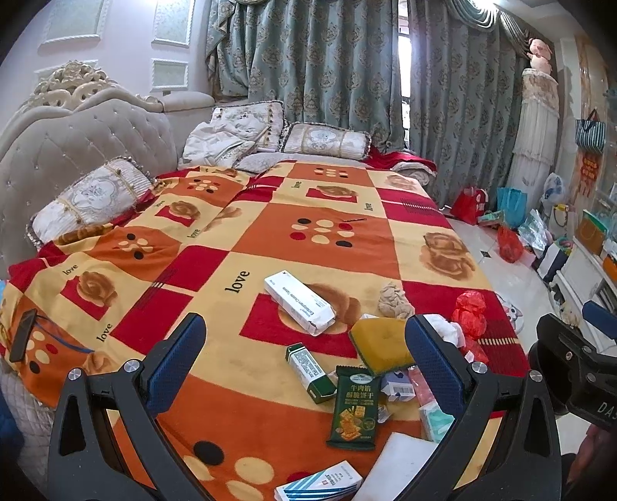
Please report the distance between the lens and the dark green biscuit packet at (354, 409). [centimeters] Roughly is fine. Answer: approximately 20 centimeters
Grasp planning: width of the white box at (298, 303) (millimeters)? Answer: approximately 49 millimeters
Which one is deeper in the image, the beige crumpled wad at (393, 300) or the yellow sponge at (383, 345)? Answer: the beige crumpled wad
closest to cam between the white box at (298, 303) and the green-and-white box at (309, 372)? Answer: the green-and-white box
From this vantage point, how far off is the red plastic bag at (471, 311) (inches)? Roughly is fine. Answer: approximately 11 inches
